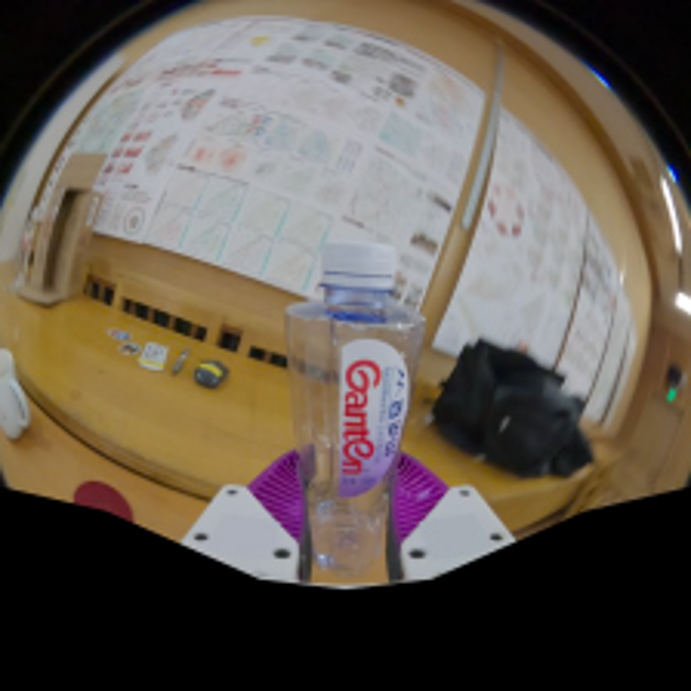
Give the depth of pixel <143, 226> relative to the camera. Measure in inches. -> I'd estimate 20.8 in.
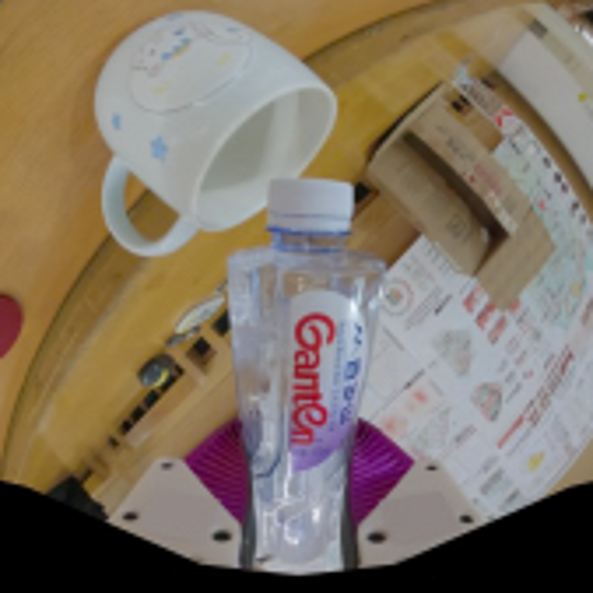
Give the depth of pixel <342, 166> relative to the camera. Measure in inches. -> I'd estimate 16.9 in.
